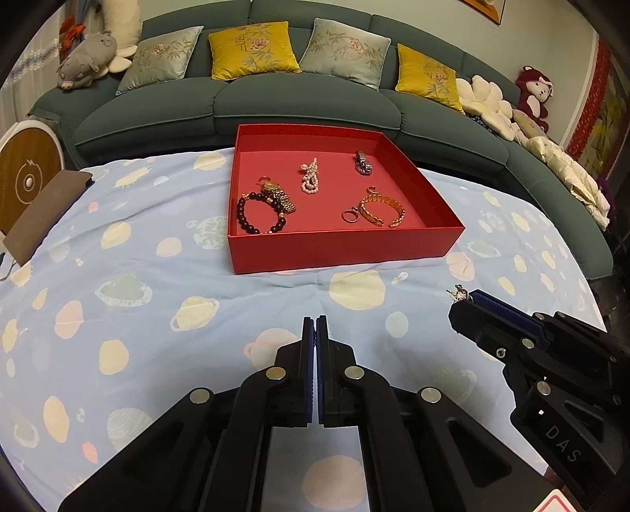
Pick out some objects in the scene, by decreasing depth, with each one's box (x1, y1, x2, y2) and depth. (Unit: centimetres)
white flower cushion: [456, 75, 516, 141]; 102.0 cm
yellow pillow: [395, 43, 465, 114]; 91.9 cm
red box: [228, 124, 464, 274]; 37.4 cm
gold bracelet: [359, 186, 405, 228]; 31.0 cm
black bead bracelet: [237, 192, 286, 234]; 27.1 cm

